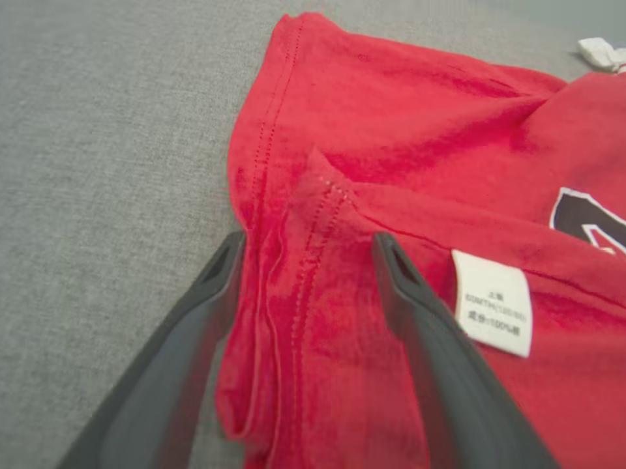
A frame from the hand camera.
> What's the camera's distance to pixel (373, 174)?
14.1 cm.
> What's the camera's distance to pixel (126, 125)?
13.6 cm.
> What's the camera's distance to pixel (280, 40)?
17.8 cm.
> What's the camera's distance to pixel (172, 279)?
10.8 cm.
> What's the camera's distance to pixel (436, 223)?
12.3 cm.
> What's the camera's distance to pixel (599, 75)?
18.7 cm.
